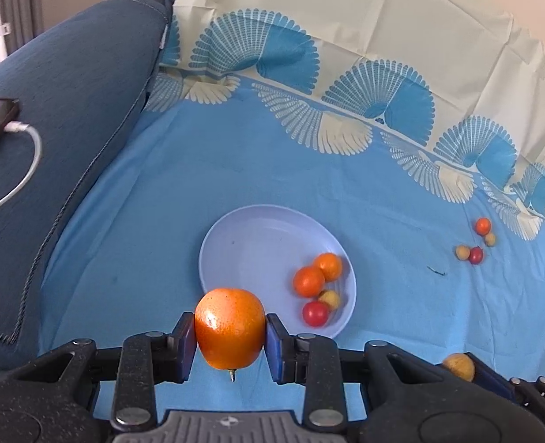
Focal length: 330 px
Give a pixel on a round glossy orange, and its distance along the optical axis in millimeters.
column 230, row 328, 122 mm
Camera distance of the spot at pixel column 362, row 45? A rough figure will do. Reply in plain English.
From where the picture was taken, the spot at pixel column 362, row 45 is about 584 mm away.
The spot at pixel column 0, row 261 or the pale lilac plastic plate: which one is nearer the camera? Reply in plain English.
Of the pale lilac plastic plate and the spot at pixel column 0, row 261, the one nearer the lens is the spot at pixel column 0, row 261.
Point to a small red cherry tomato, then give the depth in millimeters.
column 315, row 313, 360 mm
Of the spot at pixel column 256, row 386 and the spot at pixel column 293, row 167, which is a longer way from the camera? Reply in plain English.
In terms of distance to the camera, between the spot at pixel column 256, row 386 and the spot at pixel column 293, row 167 the larger belongs to the spot at pixel column 293, row 167.
